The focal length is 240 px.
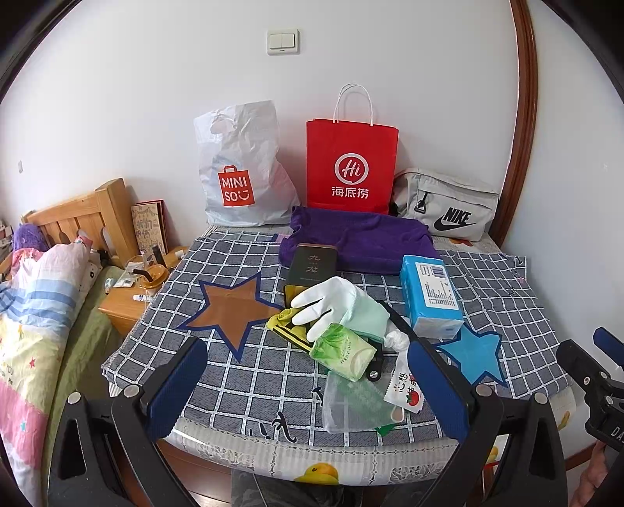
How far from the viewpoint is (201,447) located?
0.731 feet

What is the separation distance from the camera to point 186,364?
83mm

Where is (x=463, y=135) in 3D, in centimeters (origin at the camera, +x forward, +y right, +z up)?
(55.2, 49.2, 42.9)

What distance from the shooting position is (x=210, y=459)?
220mm

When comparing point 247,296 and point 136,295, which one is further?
point 136,295

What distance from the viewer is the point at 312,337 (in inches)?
12.74

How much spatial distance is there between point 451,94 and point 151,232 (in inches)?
45.53

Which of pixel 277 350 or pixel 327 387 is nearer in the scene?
pixel 327 387

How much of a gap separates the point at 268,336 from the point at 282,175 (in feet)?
1.286

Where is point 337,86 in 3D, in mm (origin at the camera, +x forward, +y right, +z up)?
(516, 82, 512)

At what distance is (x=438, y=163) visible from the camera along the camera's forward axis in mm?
625

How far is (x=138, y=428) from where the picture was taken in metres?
0.045

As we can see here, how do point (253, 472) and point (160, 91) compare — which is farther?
point (160, 91)

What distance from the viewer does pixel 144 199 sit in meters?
0.756

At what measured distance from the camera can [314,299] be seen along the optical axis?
36.5cm

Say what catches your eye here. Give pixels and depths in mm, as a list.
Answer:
- checked cloth (234, 374): 309 mm
- white glove (332, 302): 362 mm

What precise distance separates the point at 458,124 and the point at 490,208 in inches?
10.97

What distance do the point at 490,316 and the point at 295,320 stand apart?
0.383m
